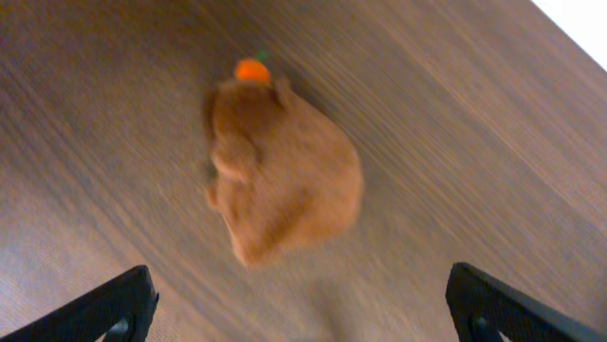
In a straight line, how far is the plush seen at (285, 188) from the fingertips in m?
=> 0.069 meters
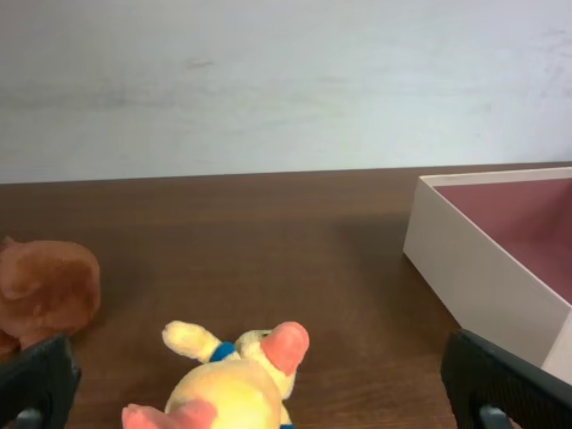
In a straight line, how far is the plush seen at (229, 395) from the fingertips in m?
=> 0.126 meters
